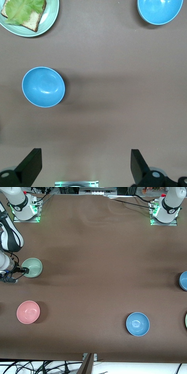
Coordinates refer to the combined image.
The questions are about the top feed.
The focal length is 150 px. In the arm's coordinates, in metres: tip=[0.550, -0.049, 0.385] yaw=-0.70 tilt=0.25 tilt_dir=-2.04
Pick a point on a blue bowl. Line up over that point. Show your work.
Blue bowl: at (44, 86)
Going straight down, the gripper lands at: (86, 76)
Gap right in the image ≈ -0.150 m
Gap up in the image ≈ -0.030 m
Image right, in the arm's axes = (cos(yaw), sin(yaw)) = (cos(-0.70), sin(-0.70)) = (0.765, -0.644)
Image up, in the arm's axes = (-sin(yaw), cos(yaw)) = (0.644, 0.765)
Move = gap right · image right + gap up · image up = -0.150 · (0.765, -0.644) + (-0.030) · (0.644, 0.765) = (-0.134, 0.074) m
New position = tip + move = (0.550, -0.049) + (-0.134, 0.074) = (0.416, 0.025) m
Length of the move = √((-0.134)² + 0.074²) = 0.153 m
Already lined up (within 0.02 m)? 0.153 ≥ 0.02, so no
